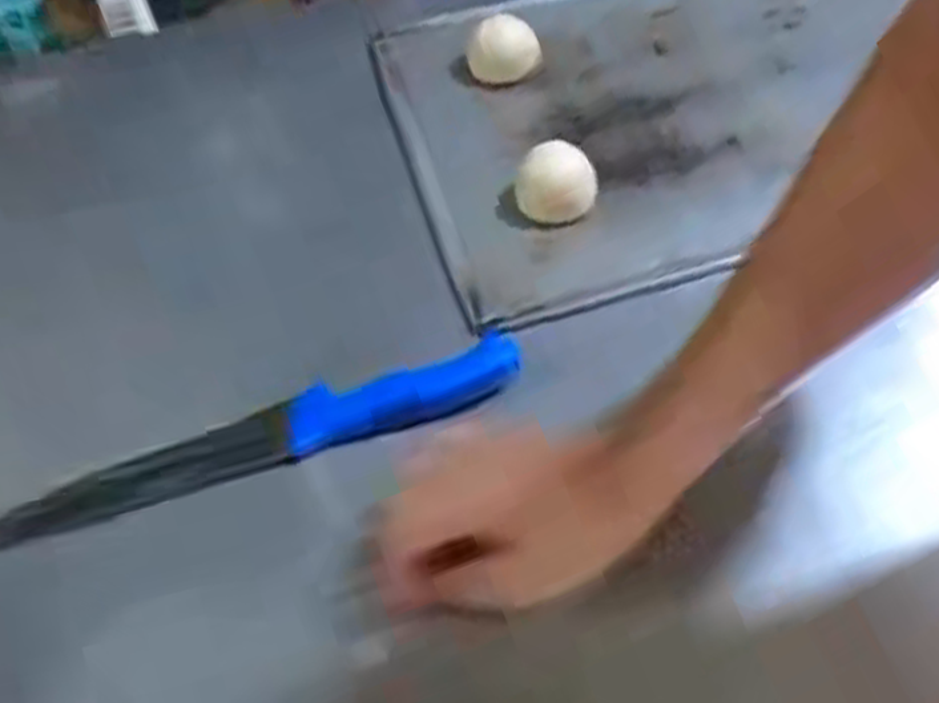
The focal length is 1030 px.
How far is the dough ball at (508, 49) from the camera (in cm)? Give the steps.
Edges: (464, 49), (541, 50)
Real size ≈ 5.8 cm
Apparent size = sqrt((541 - 464)^2 + (50 - 49)^2) = 77 px
Distance = focal length * real size / apparent size = 1030 * 5.8 / 77 = 77.6 cm
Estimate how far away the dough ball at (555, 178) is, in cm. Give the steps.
Edges: (555, 139), (555, 226)
Real size ≈ 5.8 cm
Apparent size = 226 - 139 = 87 px
Distance = focal length * real size / apparent size = 1030 * 5.8 / 87 = 68.7 cm
